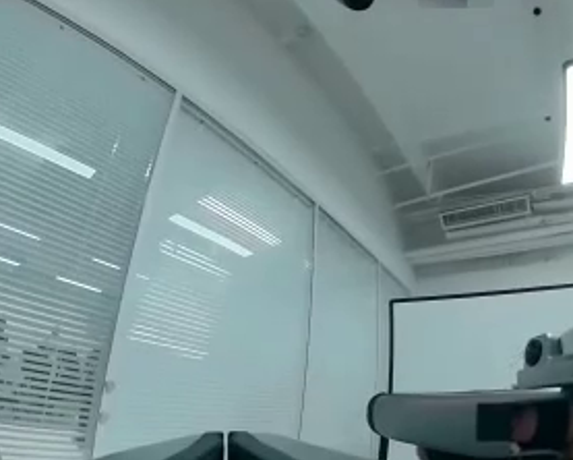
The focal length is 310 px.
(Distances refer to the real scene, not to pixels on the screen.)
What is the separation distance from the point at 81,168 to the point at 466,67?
3094 millimetres

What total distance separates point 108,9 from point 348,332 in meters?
2.37

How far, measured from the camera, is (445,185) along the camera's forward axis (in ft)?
12.79

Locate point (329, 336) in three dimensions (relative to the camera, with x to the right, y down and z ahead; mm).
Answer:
(298, 683, 1968)

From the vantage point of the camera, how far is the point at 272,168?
184.2 cm

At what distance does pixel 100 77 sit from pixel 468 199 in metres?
4.17

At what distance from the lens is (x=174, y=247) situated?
3.707ft

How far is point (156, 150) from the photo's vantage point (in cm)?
117.5

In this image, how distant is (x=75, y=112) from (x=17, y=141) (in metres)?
0.24

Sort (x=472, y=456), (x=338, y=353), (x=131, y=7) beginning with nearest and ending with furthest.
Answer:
(x=472, y=456), (x=131, y=7), (x=338, y=353)

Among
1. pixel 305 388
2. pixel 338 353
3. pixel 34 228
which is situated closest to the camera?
pixel 34 228

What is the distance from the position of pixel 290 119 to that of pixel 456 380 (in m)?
1.89

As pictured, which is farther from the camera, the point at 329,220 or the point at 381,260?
the point at 381,260

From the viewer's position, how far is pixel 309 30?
99.65 inches

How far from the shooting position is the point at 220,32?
180.1 cm

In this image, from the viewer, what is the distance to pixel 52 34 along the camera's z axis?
89.2cm

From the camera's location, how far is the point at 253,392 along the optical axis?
127.4cm

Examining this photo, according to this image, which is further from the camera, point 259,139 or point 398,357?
point 259,139

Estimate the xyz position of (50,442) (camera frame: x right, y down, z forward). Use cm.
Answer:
(-63.7, 57.2, 57.4)

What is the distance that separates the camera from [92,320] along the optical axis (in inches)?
31.28

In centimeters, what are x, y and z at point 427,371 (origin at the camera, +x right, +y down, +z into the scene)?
(71.5, 66.5, 141.0)

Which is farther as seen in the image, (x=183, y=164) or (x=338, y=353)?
(x=338, y=353)

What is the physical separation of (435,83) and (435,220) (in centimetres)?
213.4
